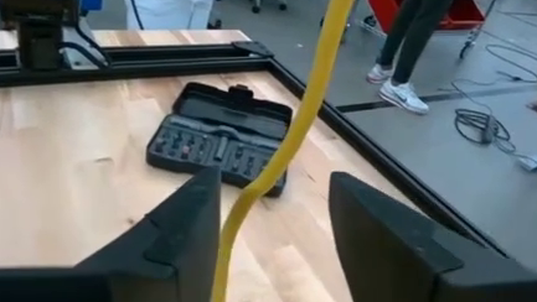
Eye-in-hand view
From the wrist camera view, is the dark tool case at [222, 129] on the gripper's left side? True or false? true
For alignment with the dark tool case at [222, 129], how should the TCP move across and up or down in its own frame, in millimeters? 33 to the left, 129 down
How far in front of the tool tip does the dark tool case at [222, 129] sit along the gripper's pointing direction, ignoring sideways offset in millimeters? 353
